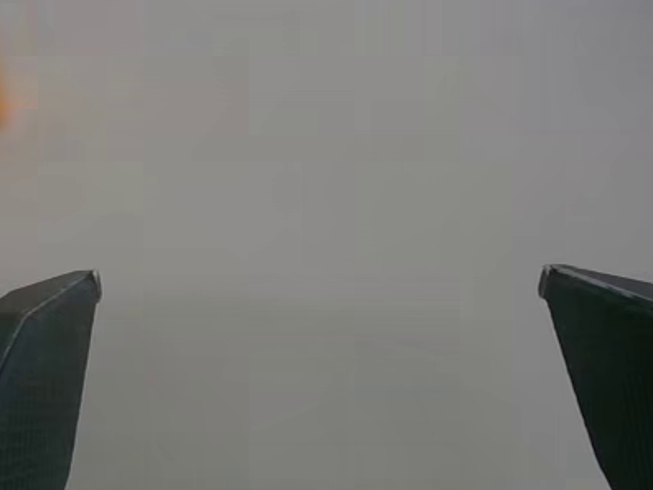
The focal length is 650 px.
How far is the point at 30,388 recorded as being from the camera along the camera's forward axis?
6.9 cm

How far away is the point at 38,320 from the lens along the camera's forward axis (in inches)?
2.87

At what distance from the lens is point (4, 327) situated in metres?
0.068

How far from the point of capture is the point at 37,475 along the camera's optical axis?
0.069 meters

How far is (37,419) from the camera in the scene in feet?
0.229

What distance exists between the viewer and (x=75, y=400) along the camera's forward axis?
8.3 cm

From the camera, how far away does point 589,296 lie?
0.093 m

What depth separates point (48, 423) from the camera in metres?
0.073

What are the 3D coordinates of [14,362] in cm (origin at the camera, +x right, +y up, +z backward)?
(-3.3, -1.2, -6.5)

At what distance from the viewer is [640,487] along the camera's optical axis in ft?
0.262
